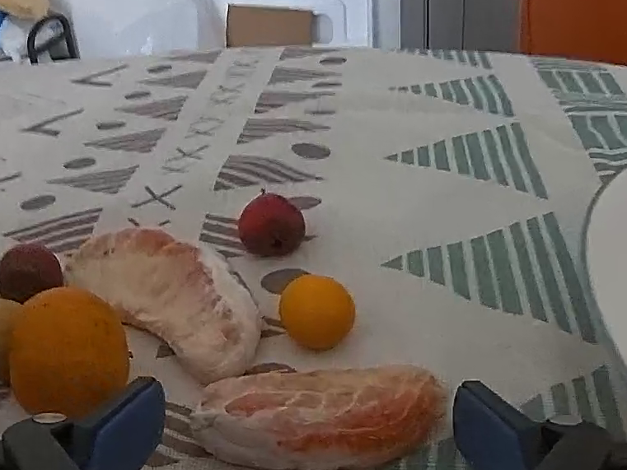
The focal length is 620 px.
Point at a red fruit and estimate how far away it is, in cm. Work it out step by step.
Position in the image: (273, 227)
Endpoints: (248, 250), (294, 204)
Size in the image = sqrt((294 - 248)^2 + (250 - 204)^2) = 65 px
Actual size ≈ 2.4 cm
Distance = focal length * actual size / size in the image = 620 * 2.4 / 65 = 22.9 cm
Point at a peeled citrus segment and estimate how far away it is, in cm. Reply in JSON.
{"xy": [314, 420], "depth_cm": 14.8}
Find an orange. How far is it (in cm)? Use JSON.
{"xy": [67, 342], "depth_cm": 16.1}
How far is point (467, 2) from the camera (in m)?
1.466
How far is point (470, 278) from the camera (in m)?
0.213
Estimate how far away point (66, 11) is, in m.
1.680
